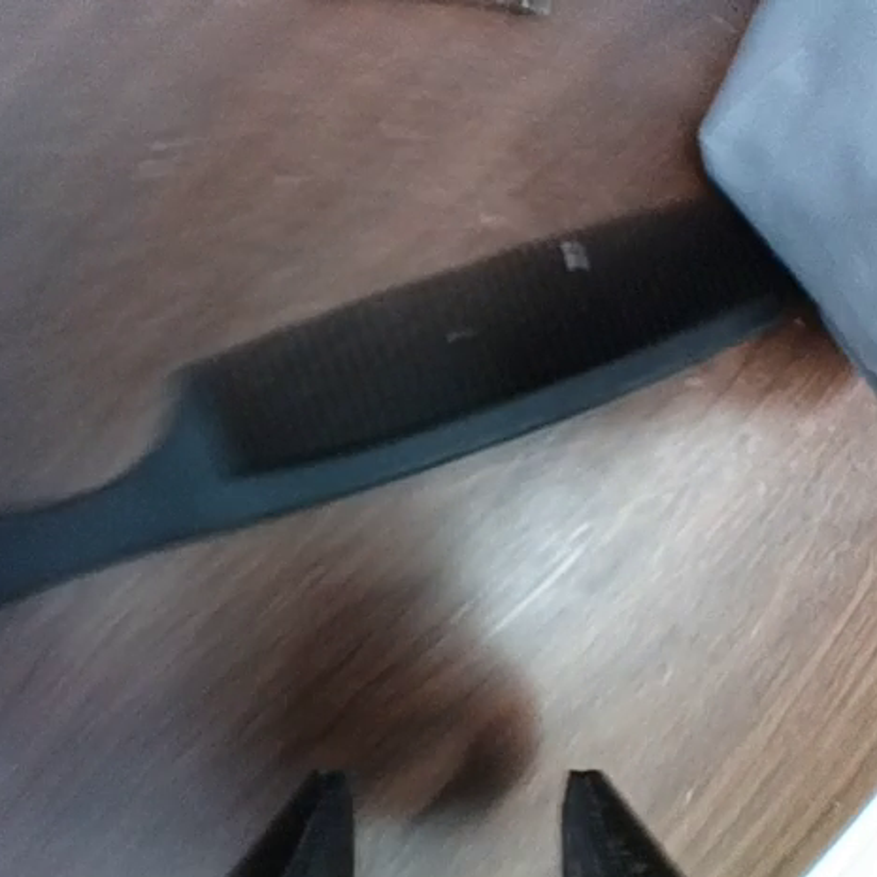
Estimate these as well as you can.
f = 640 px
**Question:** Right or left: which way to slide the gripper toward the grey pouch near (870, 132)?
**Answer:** right

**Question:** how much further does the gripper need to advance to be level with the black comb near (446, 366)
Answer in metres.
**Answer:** 0.032

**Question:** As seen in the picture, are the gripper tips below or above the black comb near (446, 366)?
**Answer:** below

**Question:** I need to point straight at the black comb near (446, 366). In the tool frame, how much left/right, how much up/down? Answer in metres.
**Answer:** 0.003 left, 0.061 up

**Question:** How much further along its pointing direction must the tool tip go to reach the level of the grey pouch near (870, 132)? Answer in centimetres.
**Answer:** 1.5

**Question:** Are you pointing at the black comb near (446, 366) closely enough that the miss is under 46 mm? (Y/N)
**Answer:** N

